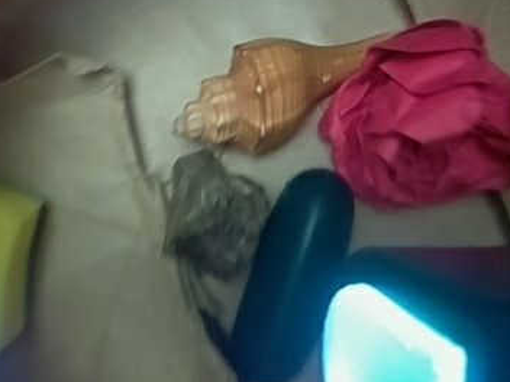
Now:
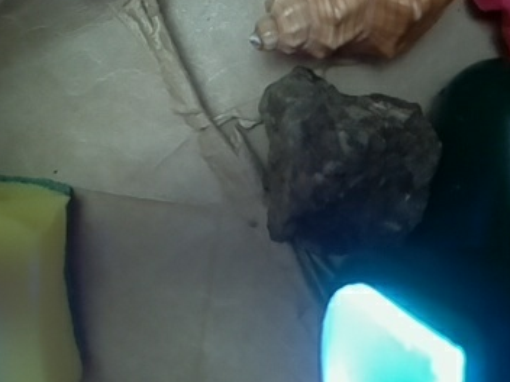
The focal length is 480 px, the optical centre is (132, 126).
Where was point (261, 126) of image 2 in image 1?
[171, 182]
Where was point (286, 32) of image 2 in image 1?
[189, 128]
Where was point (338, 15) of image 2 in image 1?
[218, 124]
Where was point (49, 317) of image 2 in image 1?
[12, 276]
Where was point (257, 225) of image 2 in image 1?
[158, 245]
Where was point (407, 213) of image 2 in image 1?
[242, 251]
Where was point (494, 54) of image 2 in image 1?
[329, 164]
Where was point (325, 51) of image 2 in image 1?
[211, 144]
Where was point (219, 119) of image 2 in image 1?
[149, 173]
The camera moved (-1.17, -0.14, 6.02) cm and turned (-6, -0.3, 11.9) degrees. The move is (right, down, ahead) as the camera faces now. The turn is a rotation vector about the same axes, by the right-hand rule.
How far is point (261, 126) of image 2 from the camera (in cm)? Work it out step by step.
In image 1: (171, 182)
Lens distortion: small
Corrected for the turn = (171, 182) rotated by (6, 0.3, -11.9) degrees = (179, 122)
Parallax in x = 179 - 261 = -82 px
Pixels from centre = 179 - 132 = 47 px
Depth = (focal length · move right - pixels from centre · move ahead) / parallax = (480 · (-1.17) - 47 · 6.02) / (-82) = (-561.6 - 282.94) / (-82) = -844.54 / (-82) = 10.3 cm
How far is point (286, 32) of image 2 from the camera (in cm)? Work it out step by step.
In image 1: (189, 128)
Lens distortion: small
Corrected for the turn = (189, 128) rotated by (6, 0.3, -11.9) degrees = (186, 66)
Parallax in x = 186 - 286 = -100 px
Pixels from centre = 186 - 132 = 54 px
Depth = (focal length · move right - pixels from centre · move ahead) / parallax = (480 · (-1.17) - 54 · 6.02) / (-100) = (-561.6 - 325.08) / (-100) = -886.68 / (-100) = 8.9 cm
